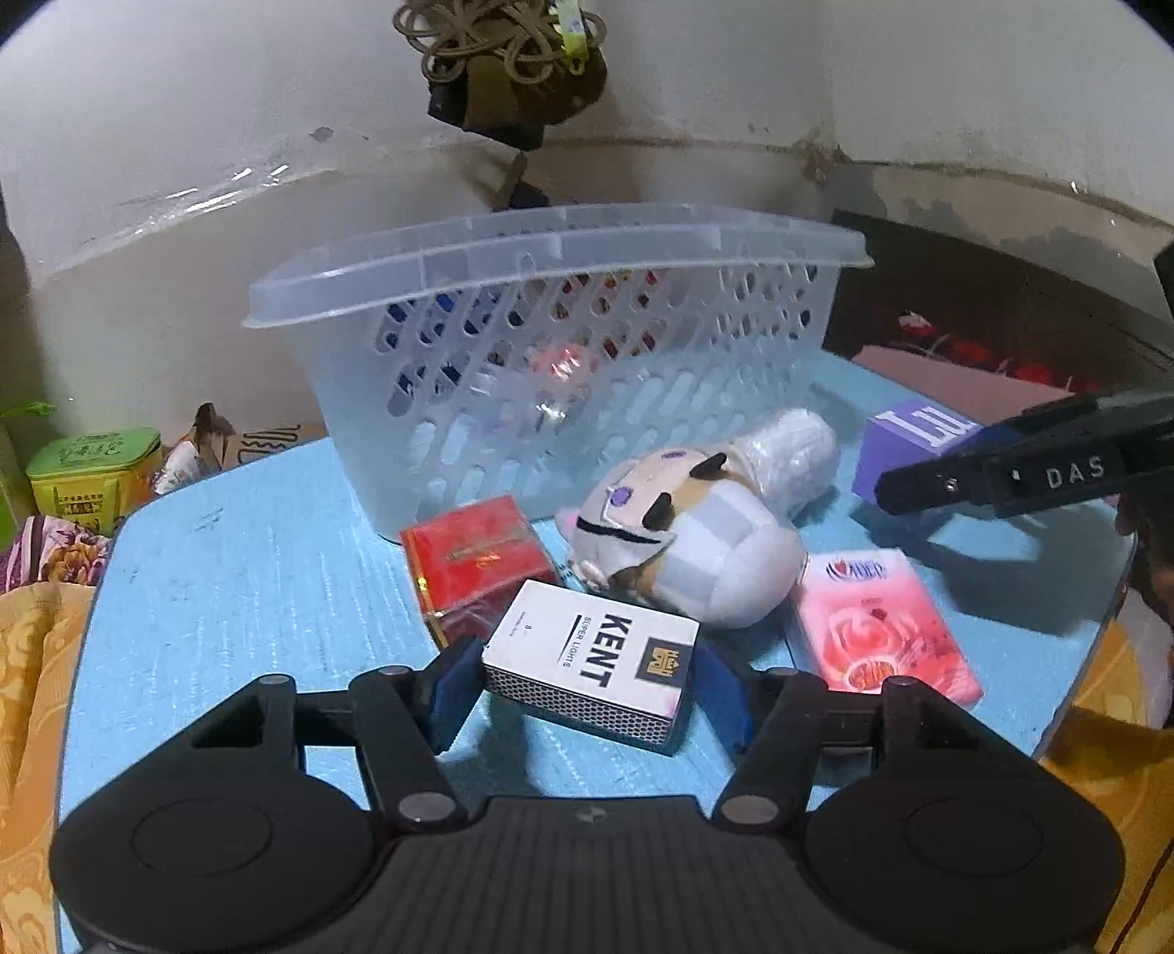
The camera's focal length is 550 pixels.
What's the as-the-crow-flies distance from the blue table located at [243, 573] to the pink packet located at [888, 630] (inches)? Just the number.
10.7
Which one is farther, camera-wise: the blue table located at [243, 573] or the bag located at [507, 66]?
bag
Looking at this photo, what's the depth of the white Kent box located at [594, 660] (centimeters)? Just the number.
14.3
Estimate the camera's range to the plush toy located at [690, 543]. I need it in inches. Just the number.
6.0
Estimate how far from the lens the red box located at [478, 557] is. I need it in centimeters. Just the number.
19.2
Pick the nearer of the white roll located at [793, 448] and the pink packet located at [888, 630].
pink packet
